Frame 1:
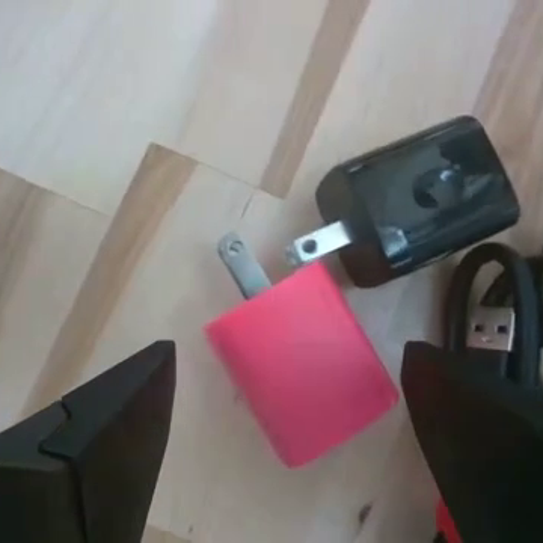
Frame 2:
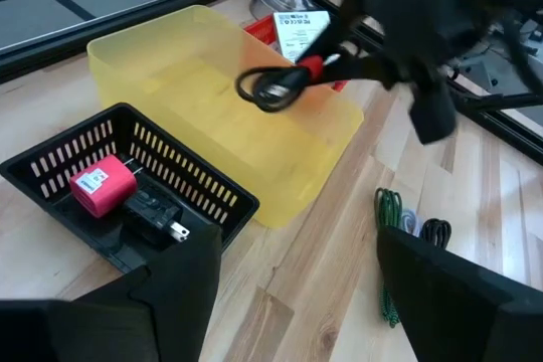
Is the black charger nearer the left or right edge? left
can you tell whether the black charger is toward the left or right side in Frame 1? right
